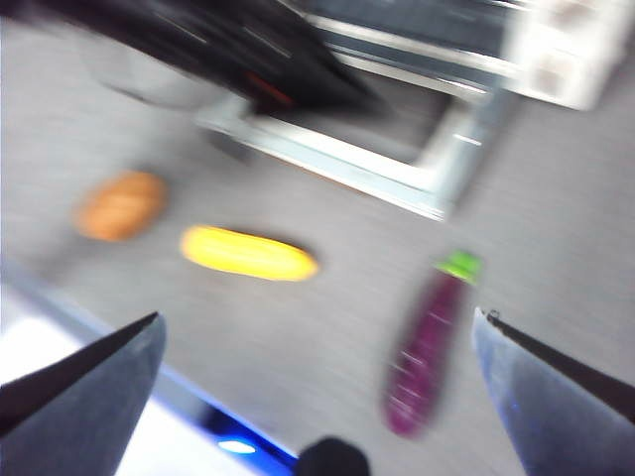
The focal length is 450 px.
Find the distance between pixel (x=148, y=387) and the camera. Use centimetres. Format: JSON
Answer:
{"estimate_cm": 10.6}
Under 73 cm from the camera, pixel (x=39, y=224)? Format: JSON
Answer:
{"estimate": true}
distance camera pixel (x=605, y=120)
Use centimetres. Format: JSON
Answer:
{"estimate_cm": 43.9}
